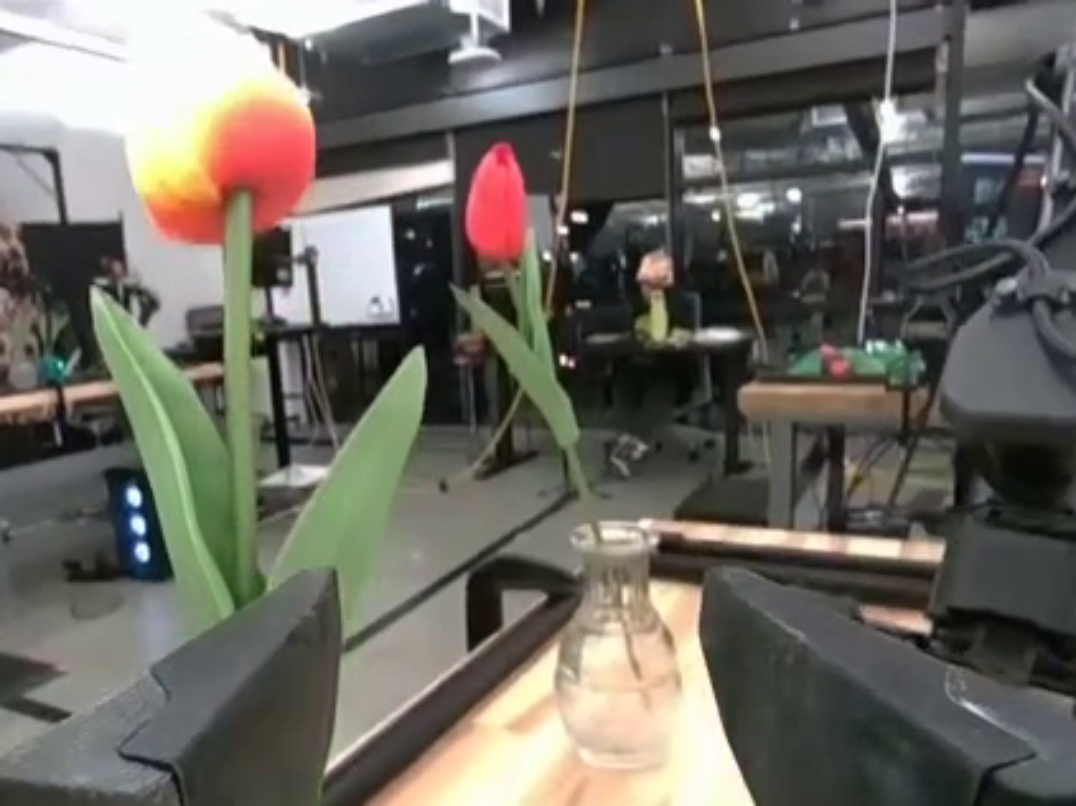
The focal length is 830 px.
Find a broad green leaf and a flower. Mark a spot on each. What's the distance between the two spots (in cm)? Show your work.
Broad green leaf: at (331, 542), depth ~ 13.1 cm
Flower: at (497, 202), depth ~ 37.4 cm
Difference across the image ~ 13.8 cm
Depth difference = 37.4 - 13.1 = 24.3 cm
Straight-line distance = sqrt(difference across the image**2 + depth difference**2) = sqrt(13.8**2 + 24.3**2) = 27.9 cm
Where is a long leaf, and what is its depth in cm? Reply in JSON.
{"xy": [530, 369], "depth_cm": 40.4}
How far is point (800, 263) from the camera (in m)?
4.61
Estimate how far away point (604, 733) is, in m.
0.46
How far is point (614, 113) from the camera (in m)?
4.97
